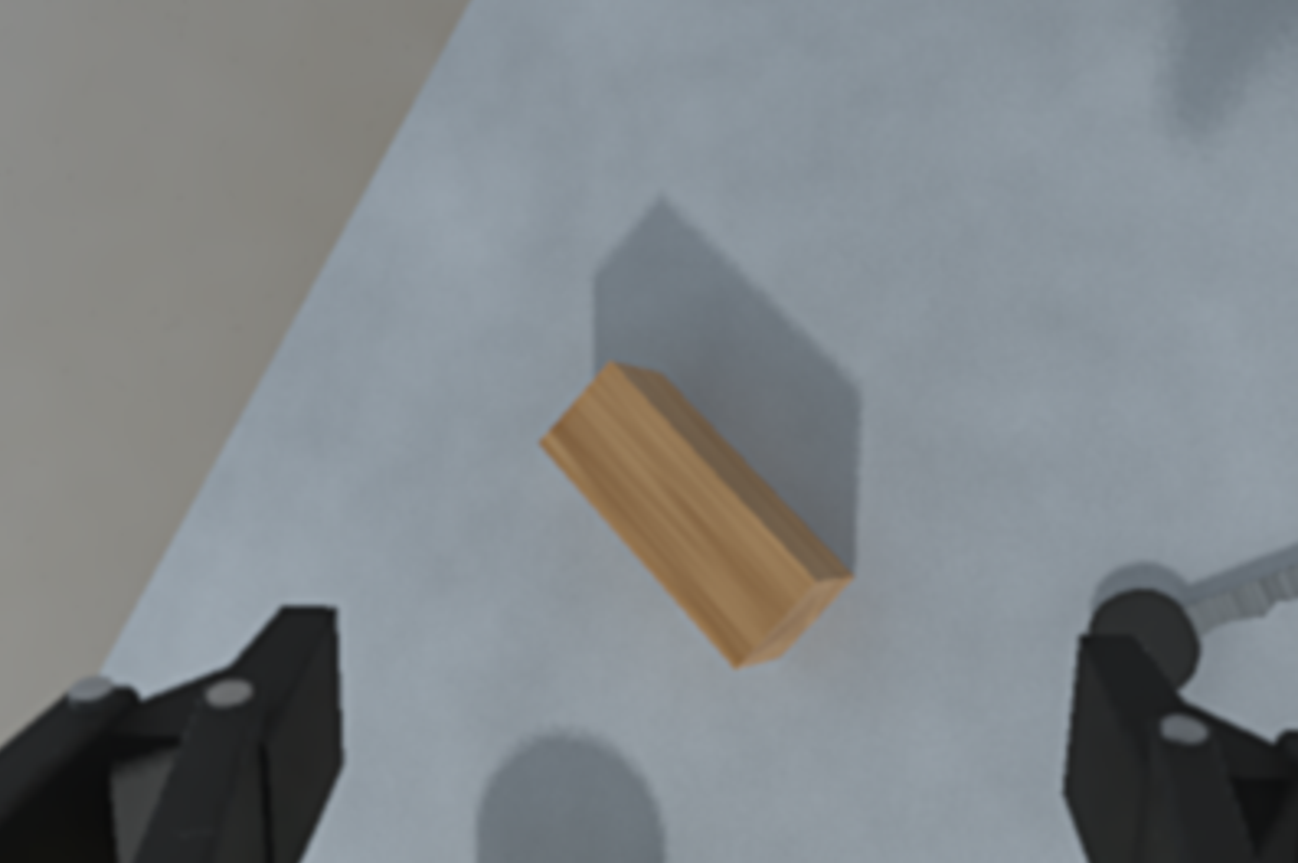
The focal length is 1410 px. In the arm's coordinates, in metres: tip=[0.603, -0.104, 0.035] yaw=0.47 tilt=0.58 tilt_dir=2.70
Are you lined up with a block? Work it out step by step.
Block: pixel (694, 514)
Where the gripper would land: (887, 645)
Error right in the picture ≈ -0.029 m
Error up in the picture ≈ 0.023 m
Picture right, in the arm's axes = (cos(yaw), sin(yaw)) = (cos(0.47), sin(0.47)) = (0.892, 0.453)
Picture up, in the arm's axes = (-sin(yaw), cos(yaw)) = (-0.453, 0.892)
Move = error right × picture right + error up × picture up = -0.029 × (0.892, 0.453) + 0.023 × (-0.453, 0.892) = (-0.036, 0.007) m
Target = tip + move = (0.603, -0.104) + (-0.036, 0.007) = (0.567, -0.097) m
Length of the move = √((-0.036)² + 0.007²) = 0.037 m
Lined up (within 0.02 m)? 0.037 ≥ 0.02, so no
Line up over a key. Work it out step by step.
Key: pixel (1198, 619)
Where the gripper would land: (887, 645)
Error right in the picture ≈ 0.055 m
Error up in the picture ≈ 0.008 m
Picture right, in the arm's axes = (cos(yaw), sin(yaw)) = (cos(0.47), sin(0.47)) = (0.892, 0.453)
Picture up, in the arm's axes = (-sin(yaw), cos(yaw)) = (-0.453, 0.892)
Move = error right × picture right + error up × picture up = 0.055 × (0.892, 0.453) + 0.008 × (-0.453, 0.892) = (0.045, 0.032) m
Target = tip + move = (0.603, -0.104) + (0.045, 0.032) = (0.648, -0.072) m
Length of the move = √(0.045² + 0.032²) = 0.055 m
Already lined up (within 0.02 m)? 0.055 ≥ 0.02, so no
